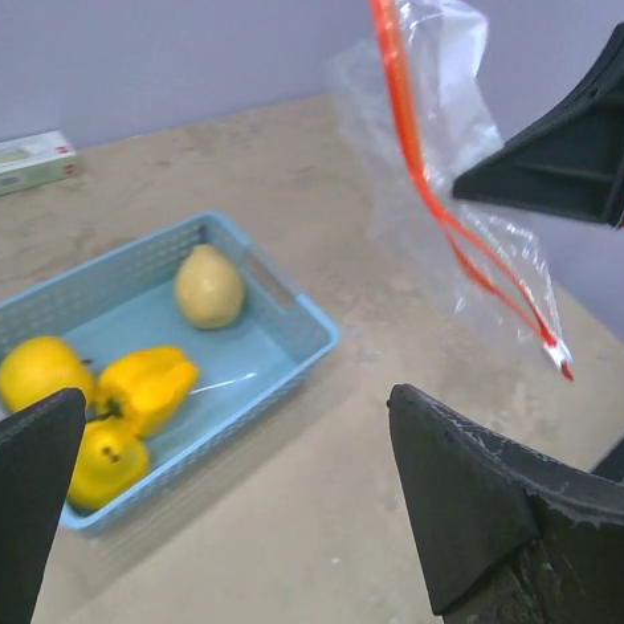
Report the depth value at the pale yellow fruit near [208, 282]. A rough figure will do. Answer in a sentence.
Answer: Measured from the camera, the pale yellow fruit near [208, 282] is 53 centimetres away.
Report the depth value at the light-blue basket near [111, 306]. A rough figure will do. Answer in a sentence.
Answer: Measured from the camera, the light-blue basket near [111, 306] is 55 centimetres away.
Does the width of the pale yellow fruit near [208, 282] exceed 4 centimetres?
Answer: Yes.
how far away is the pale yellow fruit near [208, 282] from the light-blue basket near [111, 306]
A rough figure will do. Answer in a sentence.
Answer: The actual distance between the light-blue basket near [111, 306] and the pale yellow fruit near [208, 282] is close to 11 centimetres.
